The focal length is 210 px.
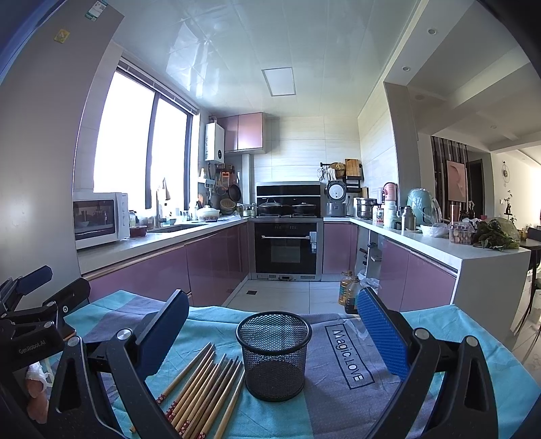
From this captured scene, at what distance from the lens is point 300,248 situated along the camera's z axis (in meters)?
2.440

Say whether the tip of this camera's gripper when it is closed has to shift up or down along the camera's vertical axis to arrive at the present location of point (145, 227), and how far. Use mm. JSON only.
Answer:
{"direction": "up", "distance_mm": 75}

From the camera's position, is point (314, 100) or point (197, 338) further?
point (314, 100)

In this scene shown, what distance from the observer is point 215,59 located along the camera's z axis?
4.205 ft

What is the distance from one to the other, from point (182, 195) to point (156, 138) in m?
0.793

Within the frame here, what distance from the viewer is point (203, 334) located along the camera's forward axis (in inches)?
13.25

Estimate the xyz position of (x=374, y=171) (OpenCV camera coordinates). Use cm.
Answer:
(120.9, -73.8, 216.3)

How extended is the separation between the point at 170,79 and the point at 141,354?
7.595 feet

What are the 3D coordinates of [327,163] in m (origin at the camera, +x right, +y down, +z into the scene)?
(0.789, -0.998, 2.747)

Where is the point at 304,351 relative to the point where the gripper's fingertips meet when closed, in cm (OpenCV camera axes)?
(3.6, 9.5, 7.6)

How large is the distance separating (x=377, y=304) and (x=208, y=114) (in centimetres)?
294.9

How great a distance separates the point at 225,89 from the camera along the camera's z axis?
6.115ft

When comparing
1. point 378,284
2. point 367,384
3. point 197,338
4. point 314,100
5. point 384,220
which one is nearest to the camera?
point 367,384

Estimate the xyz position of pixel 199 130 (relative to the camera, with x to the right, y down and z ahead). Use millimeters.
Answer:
(-896, -1272, 2228)

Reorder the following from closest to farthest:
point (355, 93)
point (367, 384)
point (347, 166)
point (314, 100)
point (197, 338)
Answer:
point (367, 384), point (197, 338), point (355, 93), point (314, 100), point (347, 166)

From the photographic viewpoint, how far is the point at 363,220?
1.913 metres

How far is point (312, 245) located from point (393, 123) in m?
1.609

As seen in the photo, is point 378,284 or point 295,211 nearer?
point 378,284

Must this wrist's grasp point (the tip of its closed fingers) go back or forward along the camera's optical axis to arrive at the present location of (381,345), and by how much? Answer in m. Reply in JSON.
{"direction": "back", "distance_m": 0.052}

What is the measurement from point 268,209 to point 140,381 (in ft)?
8.595

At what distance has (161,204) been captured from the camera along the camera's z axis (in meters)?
1.571

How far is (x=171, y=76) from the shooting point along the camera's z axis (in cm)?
141.0

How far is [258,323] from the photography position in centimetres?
24.6

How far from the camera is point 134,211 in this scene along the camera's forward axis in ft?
4.484

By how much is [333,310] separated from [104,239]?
1.798m

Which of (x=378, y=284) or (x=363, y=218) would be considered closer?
(x=378, y=284)

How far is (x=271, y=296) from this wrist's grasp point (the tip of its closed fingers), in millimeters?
2063
